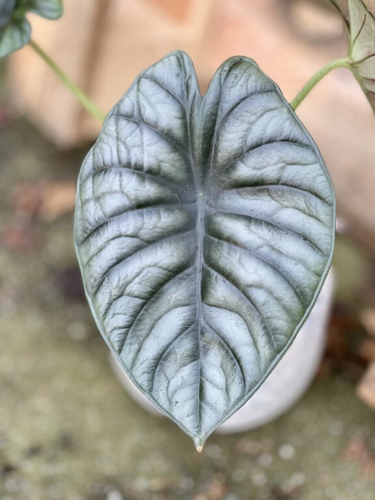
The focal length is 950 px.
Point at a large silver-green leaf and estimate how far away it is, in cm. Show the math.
Location: (202, 234)
Edges: (189, 58), (198, 446)
Apparent size = √((198 − 189)² + (446 − 58)²) = 388 px
Real size ≈ 15.8 cm
Depth = focal length × real size / apparent size = 950 × 15.8 / 388 = 38.7 cm
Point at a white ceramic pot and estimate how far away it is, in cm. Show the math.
Location: (278, 378)
Edges: (150, 411), (323, 347)
Apparent size = √((323 − 150)² + (411 − 347)²) = 184 px
Real size ≈ 9.6 cm
Depth = focal length × real size / apparent size = 950 × 9.6 / 184 = 49.6 cm
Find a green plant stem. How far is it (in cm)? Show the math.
Location: (69, 84)
Edges: (30, 40), (103, 120)
Apparent size = √((103 − 30)² + (120 − 40)²) = 108 px
Real size ≈ 5.3 cm
Depth = focal length × real size / apparent size = 950 × 5.3 / 108 = 46.6 cm
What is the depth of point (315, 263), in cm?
37.8
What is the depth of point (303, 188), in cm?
38.2
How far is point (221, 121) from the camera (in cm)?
39.2
